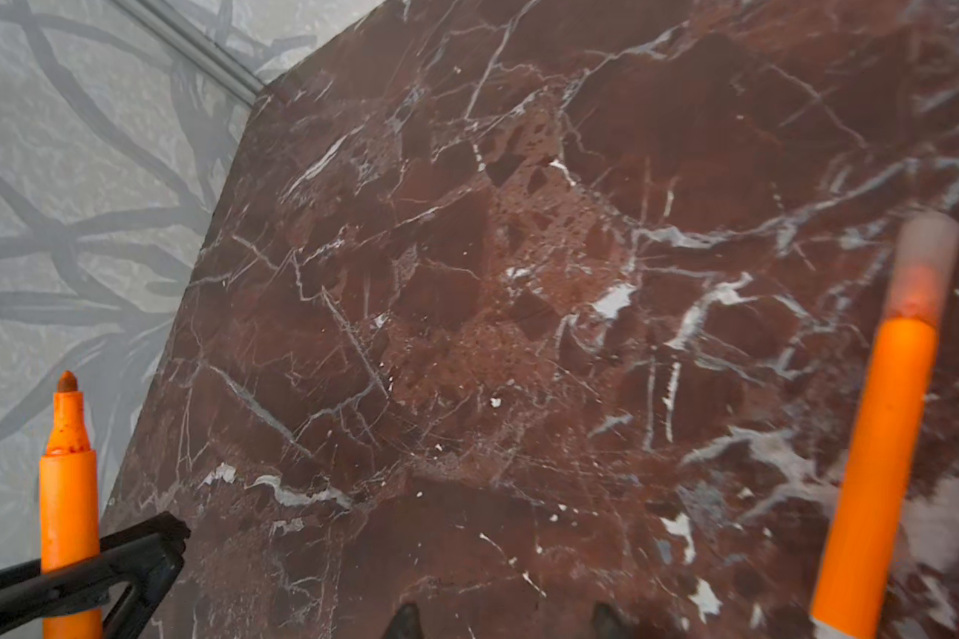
Of the two sideways gaps around the translucent pinkish pen cap @ [928, 238], is the gap to the left border the larger one? Yes.
Would the translucent pinkish pen cap @ [928, 238] appear on the right or left if this photo were shown unmirrored? Right.
